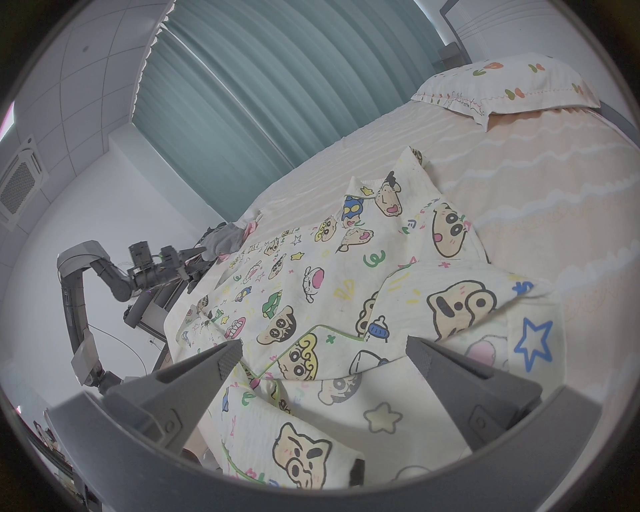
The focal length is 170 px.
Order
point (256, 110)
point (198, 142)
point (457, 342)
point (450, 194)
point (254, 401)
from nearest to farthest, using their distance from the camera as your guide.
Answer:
point (457, 342), point (254, 401), point (450, 194), point (256, 110), point (198, 142)

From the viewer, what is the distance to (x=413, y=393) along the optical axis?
0.263 ft

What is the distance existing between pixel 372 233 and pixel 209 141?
2.278 meters

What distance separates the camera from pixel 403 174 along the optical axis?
17.3 cm

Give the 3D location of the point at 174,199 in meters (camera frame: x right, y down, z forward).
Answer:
(-2.129, -0.832, 1.997)

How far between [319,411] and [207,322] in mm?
294

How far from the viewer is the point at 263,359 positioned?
0.541 feet

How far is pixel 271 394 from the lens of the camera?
129 mm

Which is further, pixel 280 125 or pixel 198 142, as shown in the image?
pixel 198 142

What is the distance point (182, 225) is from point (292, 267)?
2739 millimetres

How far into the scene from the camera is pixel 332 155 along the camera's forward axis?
761 millimetres

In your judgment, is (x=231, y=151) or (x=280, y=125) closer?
(x=280, y=125)

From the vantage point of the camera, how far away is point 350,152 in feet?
1.874

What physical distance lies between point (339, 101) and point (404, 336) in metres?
1.575

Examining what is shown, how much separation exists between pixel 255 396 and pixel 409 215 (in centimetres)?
22.7

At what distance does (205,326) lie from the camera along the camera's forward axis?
0.287m

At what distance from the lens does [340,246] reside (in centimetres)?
19.0

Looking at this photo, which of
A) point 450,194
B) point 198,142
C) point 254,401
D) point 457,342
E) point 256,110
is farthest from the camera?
point 198,142

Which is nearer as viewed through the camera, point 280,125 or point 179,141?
point 280,125

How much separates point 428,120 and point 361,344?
566 millimetres

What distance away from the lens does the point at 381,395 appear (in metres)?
0.090

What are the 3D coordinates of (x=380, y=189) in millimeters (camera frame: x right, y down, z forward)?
(71, -77, 187)

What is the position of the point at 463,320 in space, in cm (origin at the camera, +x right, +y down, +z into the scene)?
(8.0, 3.6, 7.5)
